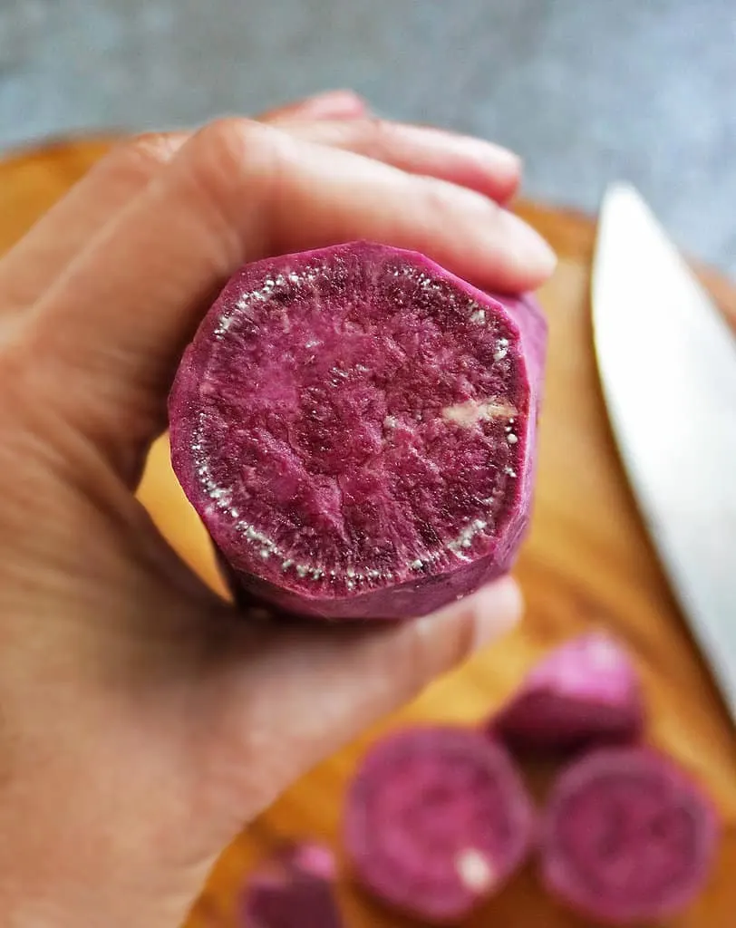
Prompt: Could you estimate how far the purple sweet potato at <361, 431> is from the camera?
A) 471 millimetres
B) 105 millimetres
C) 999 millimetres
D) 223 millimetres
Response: D

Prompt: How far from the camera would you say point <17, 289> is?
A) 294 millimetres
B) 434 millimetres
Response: A

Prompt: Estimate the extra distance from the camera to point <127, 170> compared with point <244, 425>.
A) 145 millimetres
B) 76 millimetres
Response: B

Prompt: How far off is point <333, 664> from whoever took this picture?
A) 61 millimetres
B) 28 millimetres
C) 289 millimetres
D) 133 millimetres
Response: C

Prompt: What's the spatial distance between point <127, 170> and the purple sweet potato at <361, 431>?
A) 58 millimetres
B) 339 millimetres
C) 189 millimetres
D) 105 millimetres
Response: D

